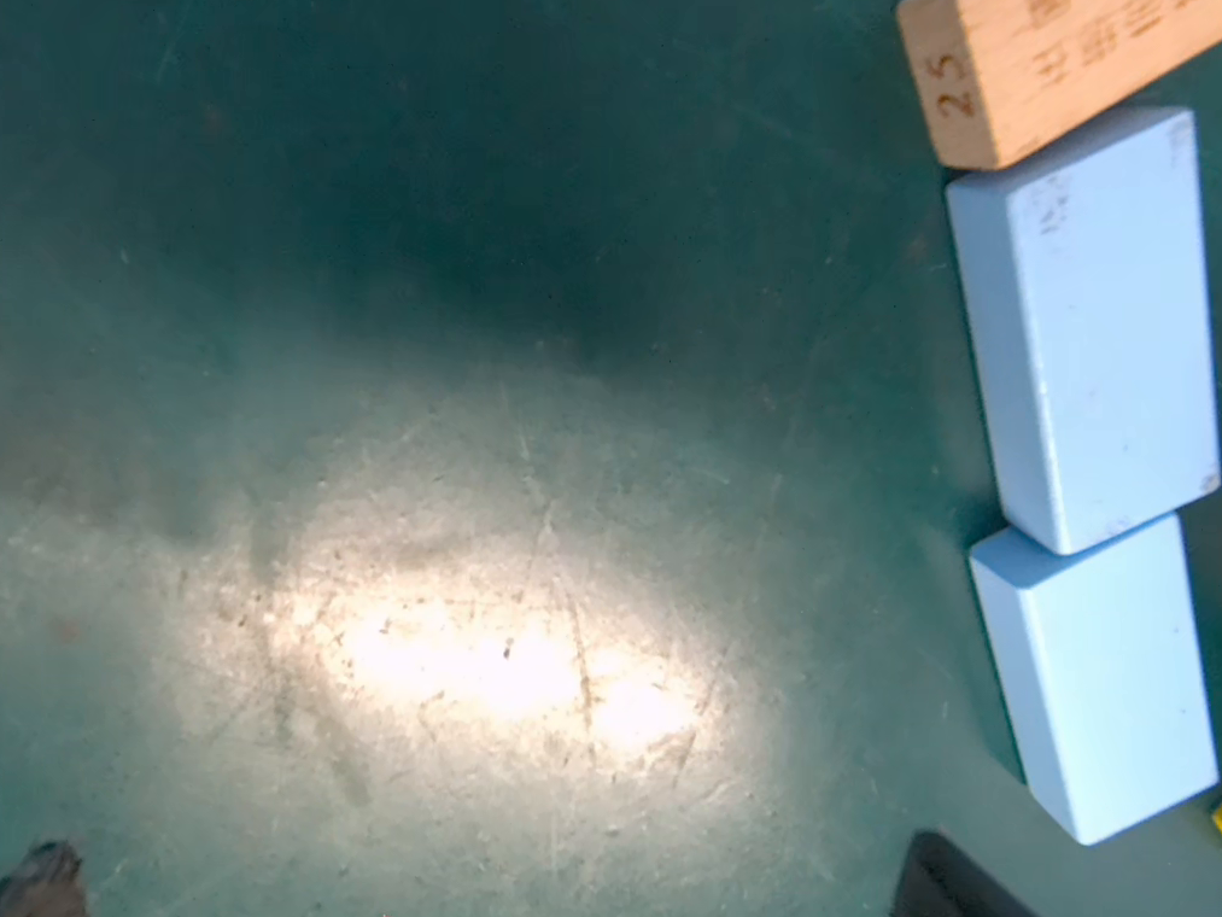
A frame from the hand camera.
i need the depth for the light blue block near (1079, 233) approximately 11.6 centimeters
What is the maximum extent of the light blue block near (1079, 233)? approximately 6.2 centimeters
